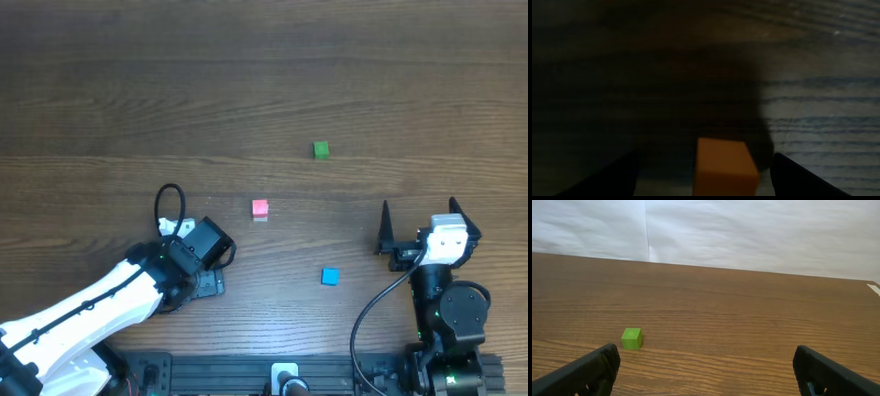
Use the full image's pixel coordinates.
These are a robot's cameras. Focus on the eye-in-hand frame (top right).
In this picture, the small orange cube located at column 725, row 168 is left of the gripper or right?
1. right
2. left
1

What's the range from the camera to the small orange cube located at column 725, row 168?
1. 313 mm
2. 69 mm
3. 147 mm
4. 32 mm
2

